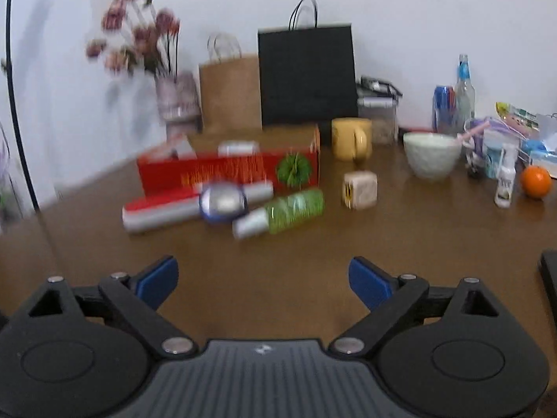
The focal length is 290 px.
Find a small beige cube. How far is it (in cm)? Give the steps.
Pixel: (359, 189)
Edges: (342, 190), (377, 190)
Size in the image = 377 - 342 = 35 px
Physical size ≈ 5.1 cm
Distance = focal length × physical size / size in the image = 290 × 5.1 / 35 = 42.3 cm
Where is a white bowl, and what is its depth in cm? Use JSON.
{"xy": [431, 155], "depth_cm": 45.1}
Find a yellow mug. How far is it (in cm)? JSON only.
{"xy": [352, 137], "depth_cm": 61.0}
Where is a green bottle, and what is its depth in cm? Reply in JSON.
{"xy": [284, 212], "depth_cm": 36.3}
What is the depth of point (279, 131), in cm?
66.9
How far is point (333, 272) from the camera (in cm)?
27.9
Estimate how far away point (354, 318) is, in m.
0.218
